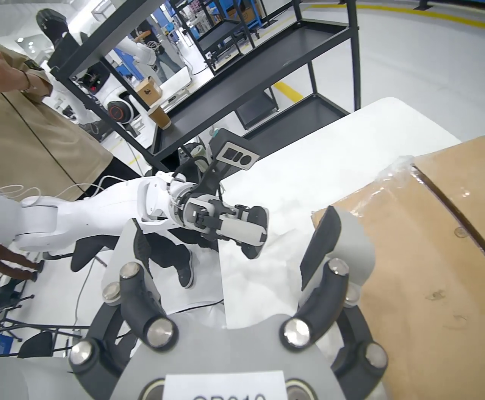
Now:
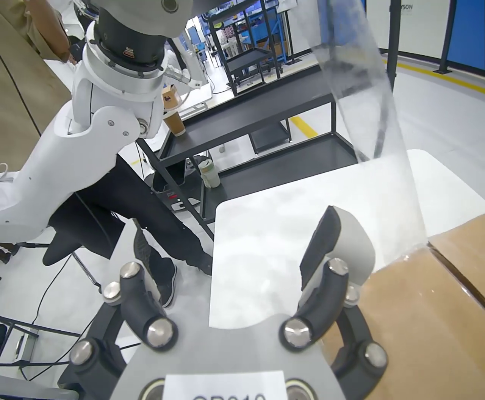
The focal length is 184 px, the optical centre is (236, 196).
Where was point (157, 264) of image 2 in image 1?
[172, 252]
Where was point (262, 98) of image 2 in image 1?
[237, 74]
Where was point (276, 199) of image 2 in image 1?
[265, 168]
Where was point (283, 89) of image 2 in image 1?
[256, 61]
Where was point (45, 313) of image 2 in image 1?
[83, 316]
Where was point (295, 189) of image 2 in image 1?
[281, 156]
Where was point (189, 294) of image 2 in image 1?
[207, 273]
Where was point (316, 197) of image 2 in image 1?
[300, 159]
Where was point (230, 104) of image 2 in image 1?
[211, 85]
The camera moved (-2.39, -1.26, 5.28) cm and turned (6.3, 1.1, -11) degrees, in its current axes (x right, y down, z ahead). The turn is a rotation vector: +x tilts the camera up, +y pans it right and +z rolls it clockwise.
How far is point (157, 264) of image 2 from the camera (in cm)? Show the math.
In image 1: (172, 252)
Lens distortion: small
Without the rotation = (172, 252) rotated by (-6.3, -1.1, 11) degrees = (154, 261)
Shift in x = 154 - 157 = -3 px, too small to triangulate
Depth by eye ≈ 92.1 cm
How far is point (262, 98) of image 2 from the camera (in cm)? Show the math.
In image 1: (237, 74)
Lens distortion: small
Without the rotation = (237, 74) rotated by (-6.3, -1.1, 11) degrees = (253, 103)
Shift in x = 253 - 262 = -9 px, too small to triangulate
Depth by eye ≈ 68.5 cm
